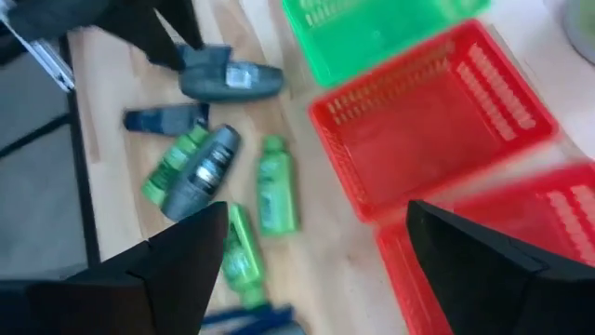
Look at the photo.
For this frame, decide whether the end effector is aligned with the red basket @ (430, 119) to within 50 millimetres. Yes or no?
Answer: no
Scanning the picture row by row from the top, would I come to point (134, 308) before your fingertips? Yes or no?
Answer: no
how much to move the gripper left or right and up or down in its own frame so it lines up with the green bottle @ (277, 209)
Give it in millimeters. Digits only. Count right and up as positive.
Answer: [-28, -83]
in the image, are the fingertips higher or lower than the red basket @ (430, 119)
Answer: lower
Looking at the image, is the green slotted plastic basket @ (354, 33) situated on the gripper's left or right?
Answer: right
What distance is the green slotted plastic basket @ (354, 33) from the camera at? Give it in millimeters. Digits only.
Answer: 324
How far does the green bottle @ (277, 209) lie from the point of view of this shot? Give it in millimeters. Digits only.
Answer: 286
